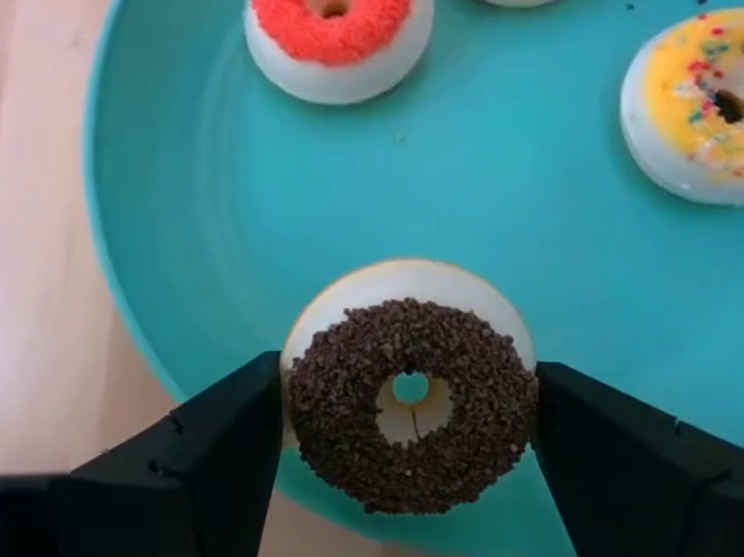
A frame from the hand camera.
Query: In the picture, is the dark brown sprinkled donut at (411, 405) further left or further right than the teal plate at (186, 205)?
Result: Right
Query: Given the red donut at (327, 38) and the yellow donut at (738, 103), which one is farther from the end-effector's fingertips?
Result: The yellow donut
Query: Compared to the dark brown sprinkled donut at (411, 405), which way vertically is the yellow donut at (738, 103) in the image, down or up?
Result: Up
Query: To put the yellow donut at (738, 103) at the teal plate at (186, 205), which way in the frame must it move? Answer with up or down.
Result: Down
